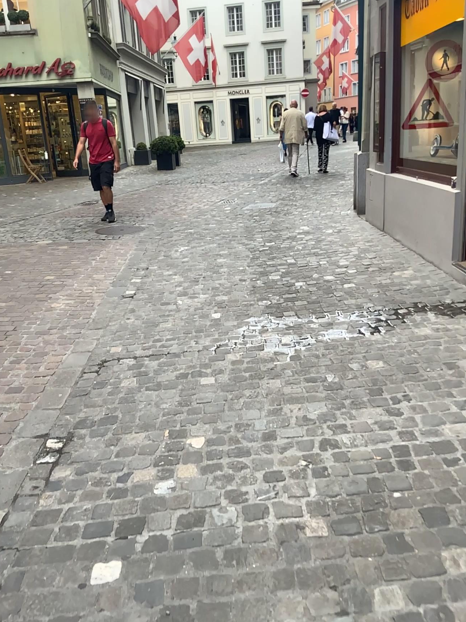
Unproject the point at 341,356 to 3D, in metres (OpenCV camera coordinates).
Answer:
(0.62, 0.26, 3.30)

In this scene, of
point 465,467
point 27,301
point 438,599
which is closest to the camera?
point 438,599

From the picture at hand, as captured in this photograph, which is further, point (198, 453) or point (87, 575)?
point (198, 453)

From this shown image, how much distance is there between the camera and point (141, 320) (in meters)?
4.23

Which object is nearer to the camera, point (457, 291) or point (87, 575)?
point (87, 575)

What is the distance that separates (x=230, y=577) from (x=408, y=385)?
147cm

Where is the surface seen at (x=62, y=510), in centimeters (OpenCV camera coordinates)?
(-65, 76, 220)

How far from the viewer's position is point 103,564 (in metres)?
1.90

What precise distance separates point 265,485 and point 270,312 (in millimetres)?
2048

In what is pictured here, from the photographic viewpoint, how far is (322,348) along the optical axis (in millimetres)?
3435

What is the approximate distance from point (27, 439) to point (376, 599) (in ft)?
5.86

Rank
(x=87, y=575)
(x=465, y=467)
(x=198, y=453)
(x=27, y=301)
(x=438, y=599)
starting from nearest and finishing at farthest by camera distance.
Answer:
(x=438, y=599)
(x=87, y=575)
(x=465, y=467)
(x=198, y=453)
(x=27, y=301)

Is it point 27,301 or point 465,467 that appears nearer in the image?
point 465,467

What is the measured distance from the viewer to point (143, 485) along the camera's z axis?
2298 mm

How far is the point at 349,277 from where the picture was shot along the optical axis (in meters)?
4.81

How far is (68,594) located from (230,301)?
2890mm

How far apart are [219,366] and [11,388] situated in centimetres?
119

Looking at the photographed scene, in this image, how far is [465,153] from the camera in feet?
13.8

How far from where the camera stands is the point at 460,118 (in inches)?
168

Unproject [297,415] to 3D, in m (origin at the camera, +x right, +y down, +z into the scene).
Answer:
(0.31, 0.49, 2.71)

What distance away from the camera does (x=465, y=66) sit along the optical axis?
13.6 ft

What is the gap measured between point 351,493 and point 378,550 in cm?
30

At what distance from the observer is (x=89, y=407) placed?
3.01m
